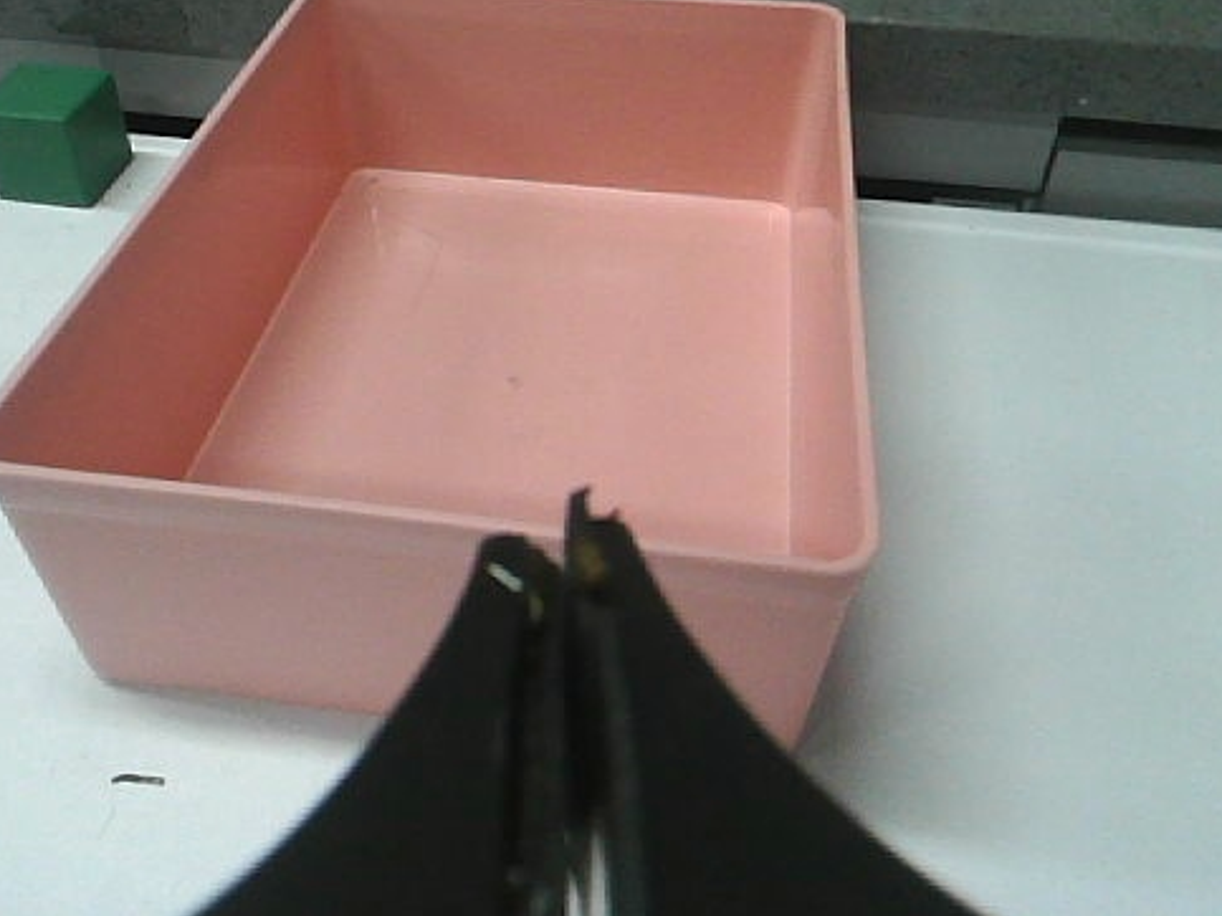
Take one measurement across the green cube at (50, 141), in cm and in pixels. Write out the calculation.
Physical size: about 6.5 cm
Opposite edges: (46, 201), (57, 67)
Apparent size = sqrt((57 - 46)^2 + (201 - 67)^2) = 134 px
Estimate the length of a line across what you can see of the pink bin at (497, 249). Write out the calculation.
Physical size: about 23.8 cm
Opposite edges: (55, 319), (860, 376)
Apparent size = sqrt((860 - 55)^2 + (376 - 319)^2) = 807 px
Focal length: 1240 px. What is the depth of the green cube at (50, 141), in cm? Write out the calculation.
Distance = focal length * physical size / apparent size = 1240 * 6.5 / 134 = 60.1 cm
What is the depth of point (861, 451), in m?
0.33
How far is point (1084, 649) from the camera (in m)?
0.40
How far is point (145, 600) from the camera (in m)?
0.36
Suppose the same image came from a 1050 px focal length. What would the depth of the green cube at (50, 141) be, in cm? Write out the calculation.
Distance = focal length * physical size / apparent size = 1050 * 6.5 / 134 = 50.9 cm
